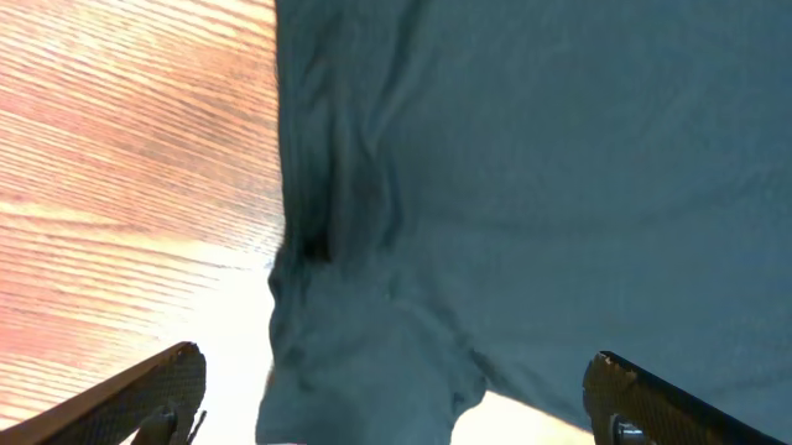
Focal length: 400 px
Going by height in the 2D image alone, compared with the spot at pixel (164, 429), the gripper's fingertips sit higher.
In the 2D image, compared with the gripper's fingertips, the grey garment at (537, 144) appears higher.
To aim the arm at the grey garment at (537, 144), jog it 9.0 cm right and 0.5 cm up.
